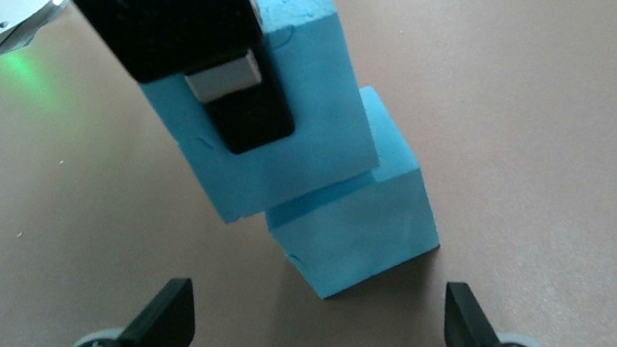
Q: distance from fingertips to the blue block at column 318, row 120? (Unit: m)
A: 0.07
